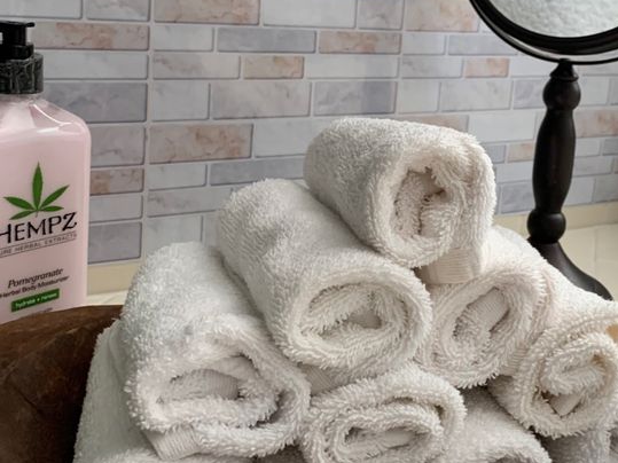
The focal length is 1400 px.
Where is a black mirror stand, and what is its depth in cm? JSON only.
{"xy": [557, 175], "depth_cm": 104.6}
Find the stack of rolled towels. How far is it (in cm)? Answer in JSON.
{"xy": [364, 370], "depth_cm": 71.3}
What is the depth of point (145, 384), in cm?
68.9
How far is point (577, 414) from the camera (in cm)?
75.3
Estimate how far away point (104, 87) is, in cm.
97.9
